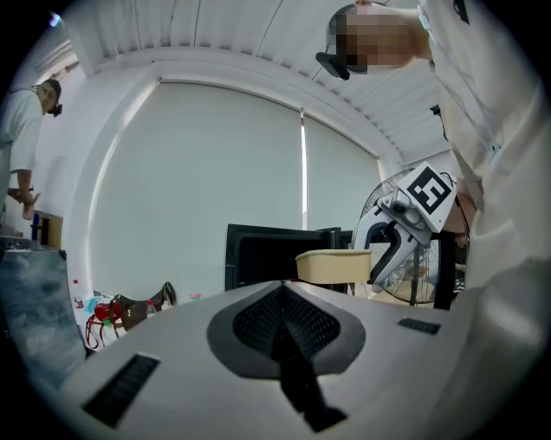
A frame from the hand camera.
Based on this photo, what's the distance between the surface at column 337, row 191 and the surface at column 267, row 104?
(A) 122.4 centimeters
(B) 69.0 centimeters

A

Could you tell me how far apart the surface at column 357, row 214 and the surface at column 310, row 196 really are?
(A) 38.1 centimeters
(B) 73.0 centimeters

B

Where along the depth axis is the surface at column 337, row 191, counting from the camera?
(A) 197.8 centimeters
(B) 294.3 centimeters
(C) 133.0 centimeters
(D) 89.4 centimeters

C

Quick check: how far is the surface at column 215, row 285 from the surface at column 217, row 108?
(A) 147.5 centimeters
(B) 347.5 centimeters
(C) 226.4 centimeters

A

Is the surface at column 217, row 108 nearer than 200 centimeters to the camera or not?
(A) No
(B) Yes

B

